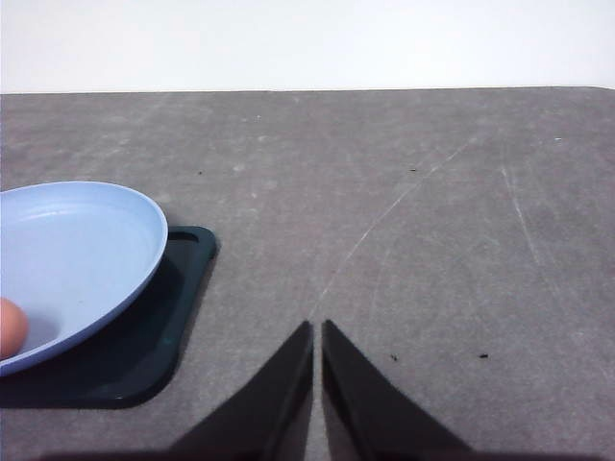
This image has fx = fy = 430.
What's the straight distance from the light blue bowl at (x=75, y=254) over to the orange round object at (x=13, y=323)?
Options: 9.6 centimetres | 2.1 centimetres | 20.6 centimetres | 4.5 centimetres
9.6 centimetres
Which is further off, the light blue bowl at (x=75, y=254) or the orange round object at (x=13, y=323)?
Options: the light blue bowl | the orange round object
the light blue bowl
